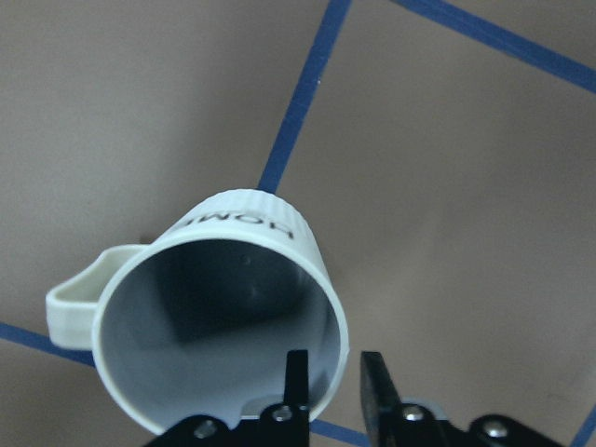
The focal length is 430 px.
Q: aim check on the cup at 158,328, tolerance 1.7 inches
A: no
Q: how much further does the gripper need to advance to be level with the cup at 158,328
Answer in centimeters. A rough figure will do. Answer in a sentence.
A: Along the tool axis, the cup at 158,328 sits beyond the tool tip by 3 centimeters.
